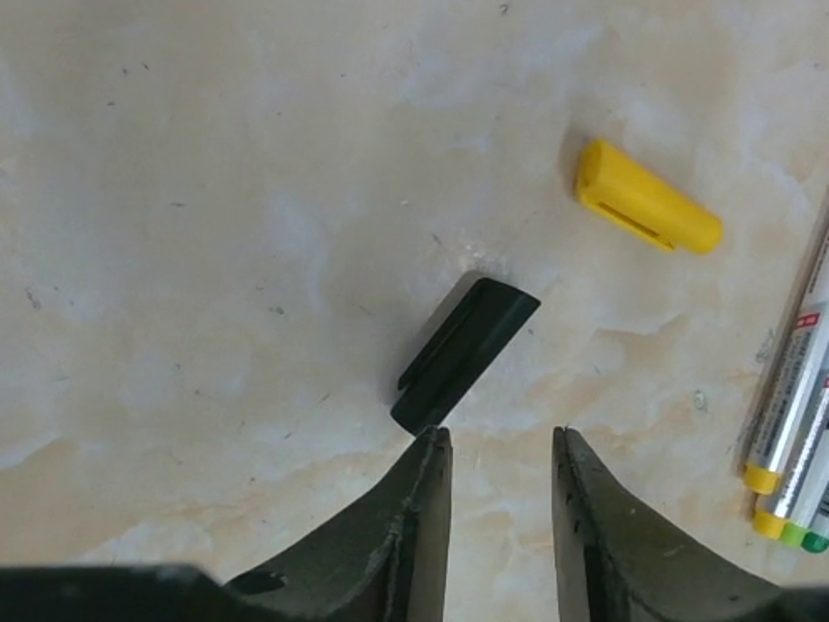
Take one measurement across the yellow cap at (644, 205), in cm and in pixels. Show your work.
Real size ≈ 1.4 cm
Edge pixels: (628, 230), (661, 181)
Size in pixels = √((661 - 628)² + (230 - 181)²) = 59 px
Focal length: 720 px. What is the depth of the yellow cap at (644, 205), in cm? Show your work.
Distance = focal length · real size / size in pixels = 720 · 1.4 / 59 = 17.1 cm
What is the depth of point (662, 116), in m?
0.176
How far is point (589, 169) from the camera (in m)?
0.165
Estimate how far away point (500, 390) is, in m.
0.180
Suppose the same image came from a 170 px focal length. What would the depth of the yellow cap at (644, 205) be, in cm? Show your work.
Distance = focal length · real size / size in pixels = 170 · 1.4 / 59 = 4.0 cm
